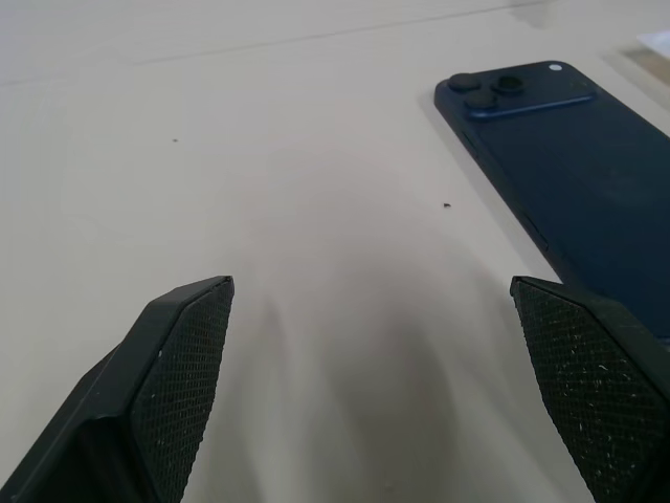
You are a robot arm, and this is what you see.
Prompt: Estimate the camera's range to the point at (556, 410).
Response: Approximately 3.2 inches

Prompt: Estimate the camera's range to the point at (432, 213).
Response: Approximately 6.1 inches

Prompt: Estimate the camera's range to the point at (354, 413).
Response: Approximately 4.3 inches

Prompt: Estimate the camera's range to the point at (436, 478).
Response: Approximately 3.9 inches

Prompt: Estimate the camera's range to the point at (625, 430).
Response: Approximately 2.4 inches

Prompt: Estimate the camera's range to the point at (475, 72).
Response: Approximately 7.8 inches

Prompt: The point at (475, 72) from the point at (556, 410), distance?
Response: Approximately 6.6 inches

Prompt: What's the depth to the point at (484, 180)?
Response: Approximately 6.5 inches

